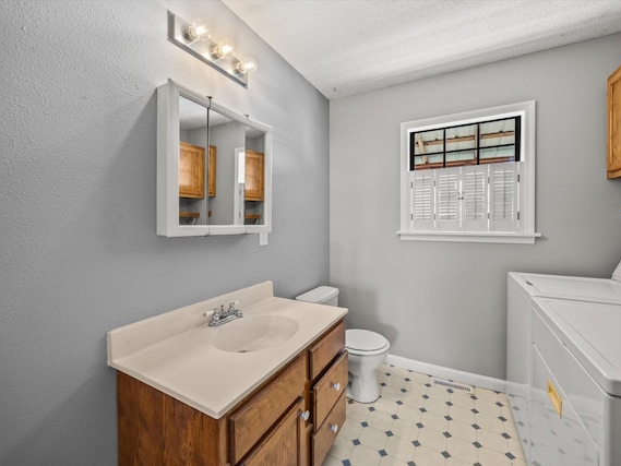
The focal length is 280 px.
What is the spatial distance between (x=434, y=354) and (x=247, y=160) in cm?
216

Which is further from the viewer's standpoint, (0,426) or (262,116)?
(262,116)

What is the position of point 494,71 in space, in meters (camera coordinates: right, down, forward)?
(1.40, -1.23, 2.09)

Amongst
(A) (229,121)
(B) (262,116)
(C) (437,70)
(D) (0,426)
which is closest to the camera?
(D) (0,426)

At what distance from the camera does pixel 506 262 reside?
2067mm

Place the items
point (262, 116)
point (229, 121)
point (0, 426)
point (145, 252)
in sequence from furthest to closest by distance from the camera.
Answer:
point (262, 116)
point (229, 121)
point (145, 252)
point (0, 426)

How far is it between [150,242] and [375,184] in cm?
193

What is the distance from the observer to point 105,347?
3.43ft

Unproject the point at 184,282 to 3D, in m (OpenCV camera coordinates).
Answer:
(-0.61, 0.24, 1.35)

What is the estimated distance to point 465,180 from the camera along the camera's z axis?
2.20 m

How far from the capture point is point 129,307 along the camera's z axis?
44.3 inches

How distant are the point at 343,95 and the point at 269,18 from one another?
3.65 feet

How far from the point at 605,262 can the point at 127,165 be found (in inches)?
110

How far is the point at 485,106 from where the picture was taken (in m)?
2.12

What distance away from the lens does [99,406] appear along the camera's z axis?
103 centimetres

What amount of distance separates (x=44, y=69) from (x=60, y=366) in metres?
0.97

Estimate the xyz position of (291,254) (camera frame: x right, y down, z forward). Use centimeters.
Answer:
(-14, 17, 216)

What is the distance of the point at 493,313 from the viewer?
6.94ft

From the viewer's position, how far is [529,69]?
77.8 inches

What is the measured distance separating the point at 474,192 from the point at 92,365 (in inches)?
99.2

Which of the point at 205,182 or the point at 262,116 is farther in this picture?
the point at 262,116

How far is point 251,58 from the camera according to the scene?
160 centimetres

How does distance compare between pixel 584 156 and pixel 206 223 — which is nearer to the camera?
pixel 206 223
